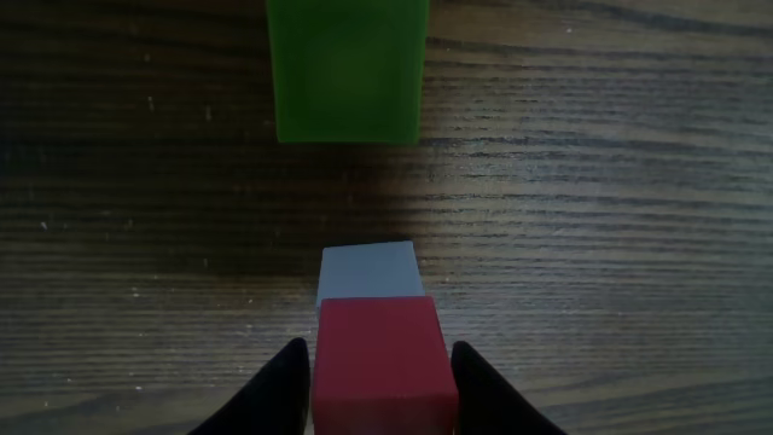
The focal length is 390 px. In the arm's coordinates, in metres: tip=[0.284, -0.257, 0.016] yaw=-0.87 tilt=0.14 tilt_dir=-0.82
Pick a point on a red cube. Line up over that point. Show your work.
Red cube: pixel (384, 372)
Going straight down, the gripper lands at: (372, 294)
Error right in the image ≈ 0.001 m
Error up in the image ≈ 0.018 m (measured parallel to the ground, though from here the point appears below the landing spot)
Image right, in the arm's axes = (cos(yaw), sin(yaw)) = (cos(-0.87), sin(-0.87)) = (0.645, -0.764)
Image up, in the arm's axes = (-sin(yaw), cos(yaw)) = (0.764, 0.645)
Move = error right · image right + error up · image up = 0.001 · (0.645, -0.764) + 0.018 · (0.764, 0.645) = (0.014, 0.011) m
Goal = tip + move = (0.284, -0.257) + (0.014, 0.011) = (0.298, -0.246) m
Length of the move = √(0.014² + 0.011²) = 0.018 m
Already lined up (within 0.02 m)? 0.018 < 0.02, so yes
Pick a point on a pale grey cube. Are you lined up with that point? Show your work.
Pale grey cube: pixel (368, 272)
Going straight down, the gripper lands at: (372, 294)
Error right in the image ≈ -0.001 m
Error up in the image ≈ 0.018 m
Image right, in the arm's axes = (cos(yaw), sin(yaw)) = (cos(-0.87), sin(-0.87)) = (0.645, -0.764)
Image up, in the arm's axes = (-sin(yaw), cos(yaw)) = (0.764, 0.645)
Move = error right · image right + error up · image up = -0.001 · (0.645, -0.764) + 0.018 · (0.764, 0.645) = (0.013, 0.012) m
Goal = tip + move = (0.284, -0.257) + (0.013, 0.012) = (0.297, -0.245) m
Length of the move = √(0.013² + 0.012²) = 0.018 m
Lined up (within 0.02 m)? 0.018 < 0.02, so yes
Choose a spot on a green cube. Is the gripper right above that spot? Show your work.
Green cube: pixel (346, 68)
Going straight down, the gripper lands at: (372, 294)
Error right in the image ≈ -0.004 m
Error up in the image ≈ 0.069 m
Image right, in the arm's axes = (cos(yaw), sin(yaw)) = (cos(-0.87), sin(-0.87)) = (0.645, -0.764)
Image up, in the arm's axes = (-sin(yaw), cos(yaw)) = (0.764, 0.645)
Move = error right · image right + error up · image up = -0.004 · (0.645, -0.764) + 0.069 · (0.764, 0.645) = (0.050, 0.048) m
Goal = tip + move = (0.284, -0.257) + (0.050, 0.048) = (0.334, -0.209) m
Length of the move = √(0.050² + 0.048²) = 0.069 m
Lined up (within 0.02 m)? 0.069 ≥ 0.02, so no
